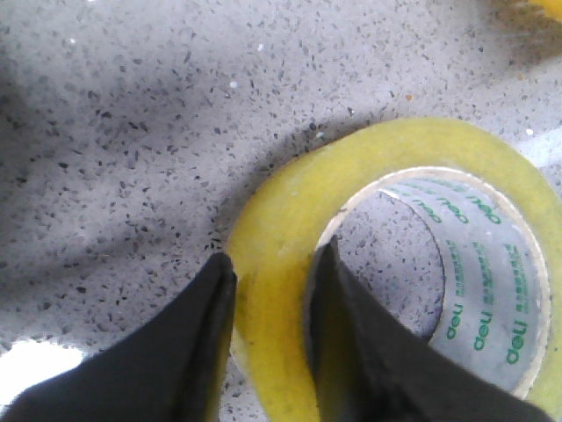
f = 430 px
Prompt: Depth order question: does the surface at [443, 77] come after the surface at [21, 345] going away from the camera? Write 1 for yes and 0 for no.
Response: 1

Prompt: What's the straight distance from the surface at [350, 78] over to the surface at [443, 77]? Give it in centimeters. Number only.
Response: 4.4

Prompt: which is deeper the surface at [246, 98] or the surface at [318, 320]
Response: surface at [246, 98]

